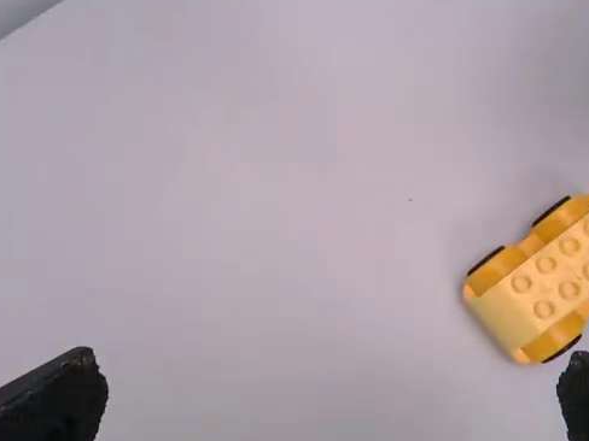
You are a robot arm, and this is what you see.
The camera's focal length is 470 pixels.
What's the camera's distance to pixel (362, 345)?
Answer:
The camera sees pixel (362, 345) at a depth of 0.276 meters.
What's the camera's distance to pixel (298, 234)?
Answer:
The camera sees pixel (298, 234) at a depth of 0.304 meters.
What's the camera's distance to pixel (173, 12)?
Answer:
The camera sees pixel (173, 12) at a depth of 0.380 meters.
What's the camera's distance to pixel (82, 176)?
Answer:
The camera sees pixel (82, 176) at a depth of 0.353 meters.
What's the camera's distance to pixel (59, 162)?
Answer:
The camera sees pixel (59, 162) at a depth of 0.361 meters.
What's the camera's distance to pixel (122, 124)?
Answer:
The camera sees pixel (122, 124) at a depth of 0.359 meters.
